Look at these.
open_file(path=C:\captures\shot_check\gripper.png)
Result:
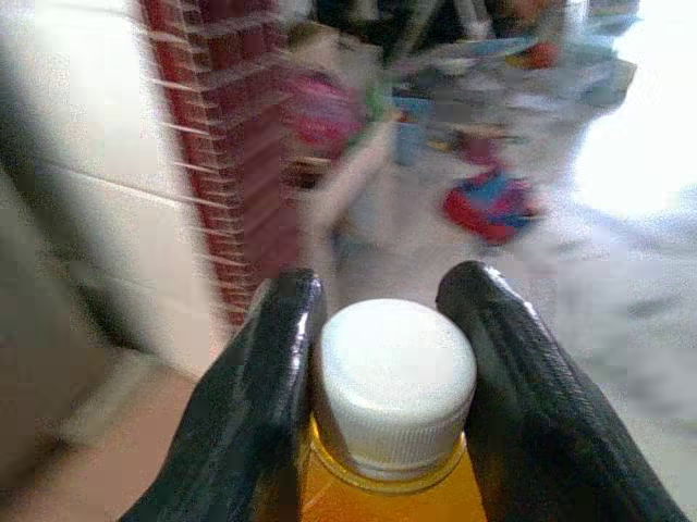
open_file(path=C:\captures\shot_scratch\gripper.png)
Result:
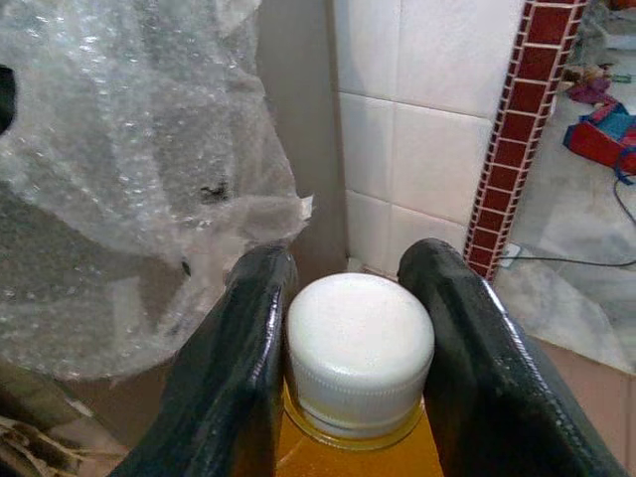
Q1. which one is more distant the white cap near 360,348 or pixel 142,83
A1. pixel 142,83

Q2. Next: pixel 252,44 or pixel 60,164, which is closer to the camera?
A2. pixel 60,164

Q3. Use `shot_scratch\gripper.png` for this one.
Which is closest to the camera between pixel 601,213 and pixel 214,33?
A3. pixel 214,33

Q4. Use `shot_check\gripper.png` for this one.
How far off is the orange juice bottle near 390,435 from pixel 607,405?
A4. around 3.0 cm

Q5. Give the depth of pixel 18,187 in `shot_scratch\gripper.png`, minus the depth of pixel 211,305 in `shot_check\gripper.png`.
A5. -51.3 cm

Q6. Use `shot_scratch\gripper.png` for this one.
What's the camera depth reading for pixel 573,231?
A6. around 111.4 cm

